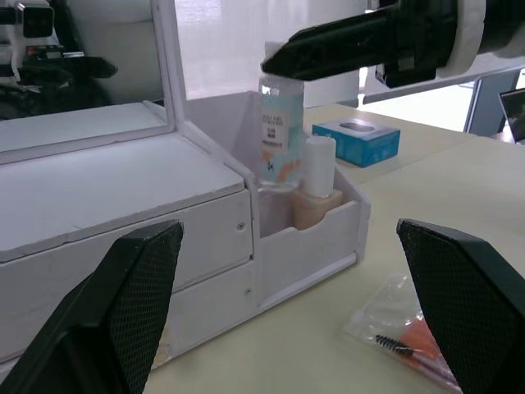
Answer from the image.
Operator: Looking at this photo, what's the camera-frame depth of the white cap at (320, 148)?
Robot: 25.6 centimeters
